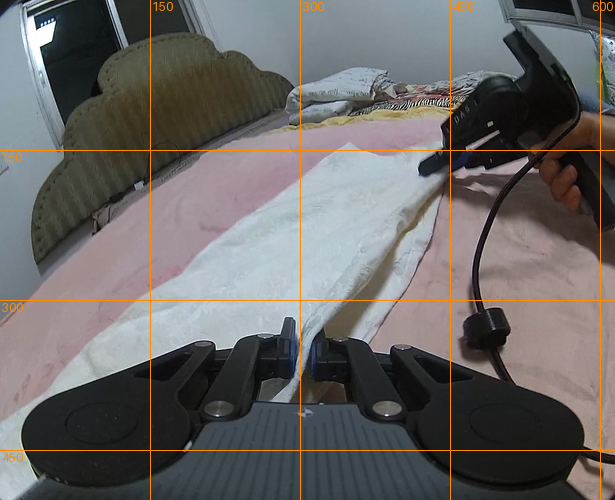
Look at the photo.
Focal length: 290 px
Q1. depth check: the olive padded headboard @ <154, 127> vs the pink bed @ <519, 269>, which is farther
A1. the olive padded headboard

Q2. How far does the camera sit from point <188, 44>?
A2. 124.1 cm

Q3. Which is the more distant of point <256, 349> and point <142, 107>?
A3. point <142, 107>

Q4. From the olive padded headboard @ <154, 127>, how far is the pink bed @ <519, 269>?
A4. 160.8 cm

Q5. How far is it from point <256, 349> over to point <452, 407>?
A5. 6.6 cm

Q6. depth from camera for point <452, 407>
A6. 5.6 cm

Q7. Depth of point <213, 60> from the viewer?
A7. 138.5 cm

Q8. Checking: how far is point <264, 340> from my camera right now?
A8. 10.5 cm

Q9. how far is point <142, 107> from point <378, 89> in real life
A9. 116.9 cm

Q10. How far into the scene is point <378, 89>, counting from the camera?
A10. 90.3 cm

